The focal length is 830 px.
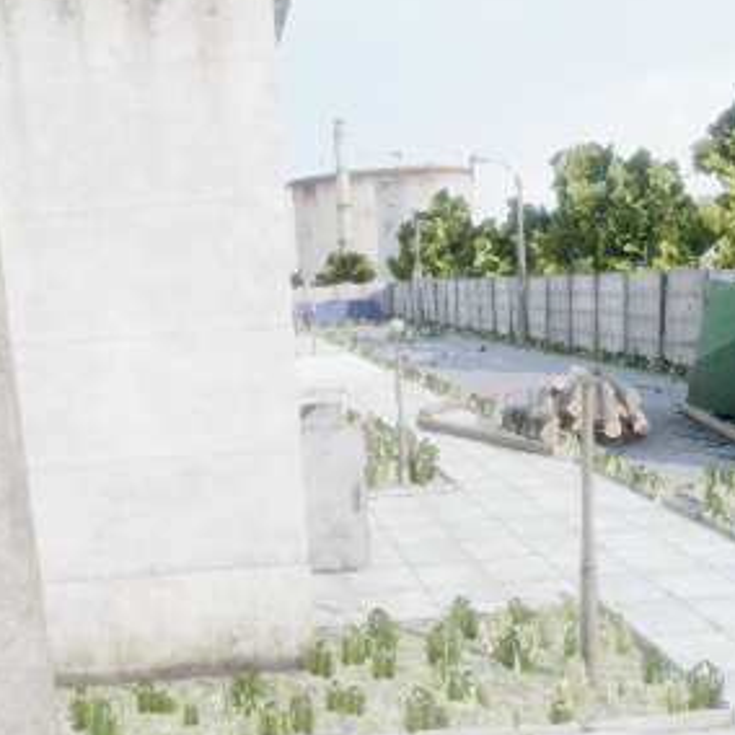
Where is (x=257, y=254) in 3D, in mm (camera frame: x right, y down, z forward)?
(-1220, -1180, 8791)

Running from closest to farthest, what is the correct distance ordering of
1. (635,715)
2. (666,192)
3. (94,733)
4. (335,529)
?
(94,733)
(635,715)
(335,529)
(666,192)

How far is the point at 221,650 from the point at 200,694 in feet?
1.84

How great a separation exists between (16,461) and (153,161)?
585 centimetres

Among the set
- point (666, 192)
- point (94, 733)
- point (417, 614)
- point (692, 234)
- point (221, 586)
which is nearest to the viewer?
point (94, 733)

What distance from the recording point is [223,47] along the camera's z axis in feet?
28.0

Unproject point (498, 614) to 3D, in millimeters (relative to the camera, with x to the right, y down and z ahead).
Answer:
(1592, 3196, 10879)

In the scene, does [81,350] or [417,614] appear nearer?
[81,350]

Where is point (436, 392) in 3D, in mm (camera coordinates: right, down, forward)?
(2233, 963, 30739)

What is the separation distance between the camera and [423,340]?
55.4 metres

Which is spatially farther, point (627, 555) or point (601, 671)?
point (627, 555)

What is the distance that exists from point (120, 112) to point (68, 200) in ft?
3.44

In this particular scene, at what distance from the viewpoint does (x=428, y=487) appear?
16.9m

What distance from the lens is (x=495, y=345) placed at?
4907cm

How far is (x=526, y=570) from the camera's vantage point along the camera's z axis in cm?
1247

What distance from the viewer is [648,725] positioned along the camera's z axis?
318 inches

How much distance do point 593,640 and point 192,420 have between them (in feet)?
15.7

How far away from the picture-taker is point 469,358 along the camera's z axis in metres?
42.8

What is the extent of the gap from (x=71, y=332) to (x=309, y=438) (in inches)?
178

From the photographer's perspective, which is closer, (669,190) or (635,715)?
(635,715)

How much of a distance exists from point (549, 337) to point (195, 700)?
4023 centimetres

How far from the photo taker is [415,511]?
51.7 feet

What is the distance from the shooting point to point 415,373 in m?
35.8
